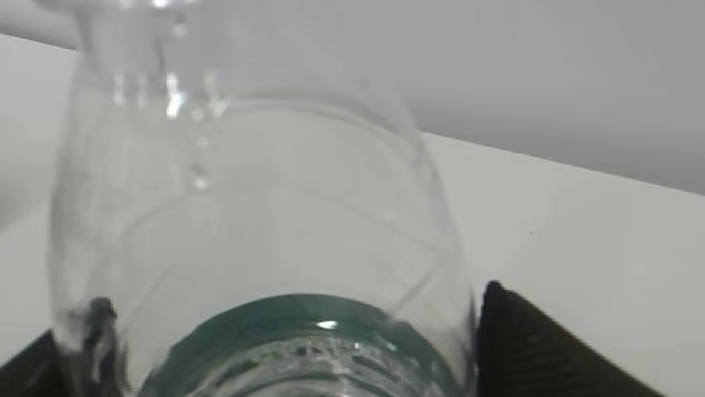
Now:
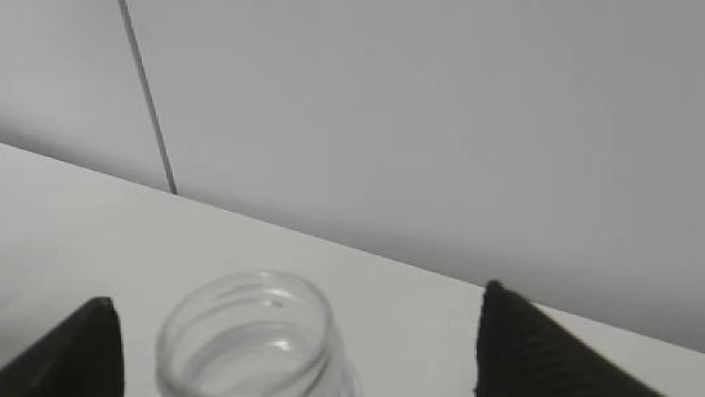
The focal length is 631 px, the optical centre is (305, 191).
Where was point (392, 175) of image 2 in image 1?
[396, 28]
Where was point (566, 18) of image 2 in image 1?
out of view
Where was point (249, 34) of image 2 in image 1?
out of view
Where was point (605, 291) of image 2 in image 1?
[635, 153]
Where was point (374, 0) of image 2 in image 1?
out of view
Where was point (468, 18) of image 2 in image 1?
out of view
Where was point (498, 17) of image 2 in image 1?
out of view
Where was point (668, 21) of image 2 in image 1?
out of view
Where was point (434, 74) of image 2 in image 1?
out of view
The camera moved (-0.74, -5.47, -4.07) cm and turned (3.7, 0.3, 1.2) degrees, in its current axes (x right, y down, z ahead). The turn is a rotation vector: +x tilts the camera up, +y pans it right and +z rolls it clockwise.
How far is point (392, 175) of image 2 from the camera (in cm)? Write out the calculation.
Match in image 1: (396, 28)
Lens distortion: small
Corrected for the turn = (396, 28) rotated by (-3.7, -0.3, -1.2) degrees = (388, 69)
Disparity in y = 69 − 175 = -106 px
Pixels from centre = 69 − 191 = -122 px
Depth = (focal length × move down − pixels from centre × move ahead) ÷ disparity = (631 × (-5.47) − (-122) × (-4.07)) ÷ (-106) = (-3451.57 − 496.54) ÷ (-106) = -3948.11 ÷ (-106) = 37.2 cm
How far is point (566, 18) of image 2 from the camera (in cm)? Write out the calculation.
Match in image 1: out of view, so can't triangulate
Estimated depth ≈ 27.1 cm
